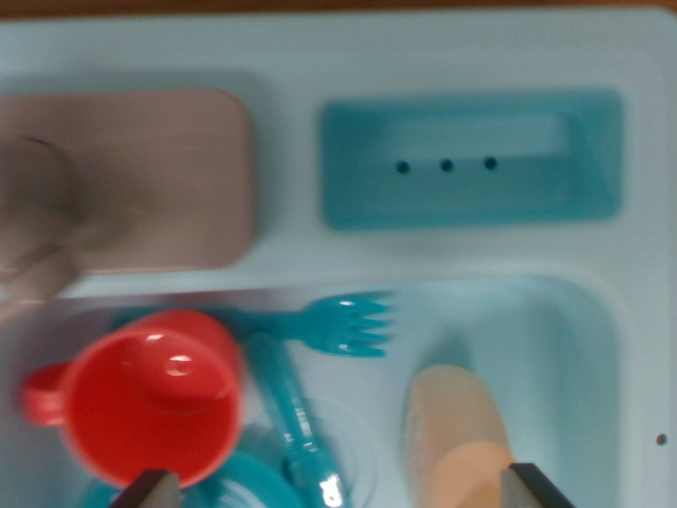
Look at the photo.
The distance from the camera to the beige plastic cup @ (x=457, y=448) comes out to nineteen centimetres.
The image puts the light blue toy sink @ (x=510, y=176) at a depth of twenty-three centimetres.
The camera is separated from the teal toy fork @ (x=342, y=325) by twenty-five centimetres.
